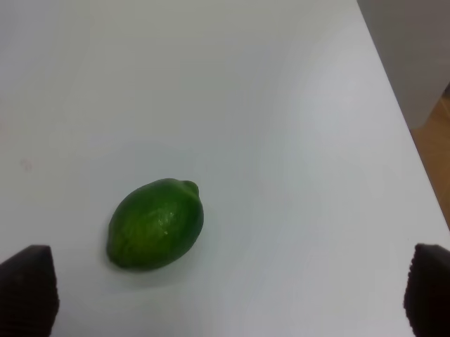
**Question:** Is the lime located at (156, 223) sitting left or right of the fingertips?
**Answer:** left

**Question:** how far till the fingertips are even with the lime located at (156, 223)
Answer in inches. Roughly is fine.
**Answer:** about 8 inches

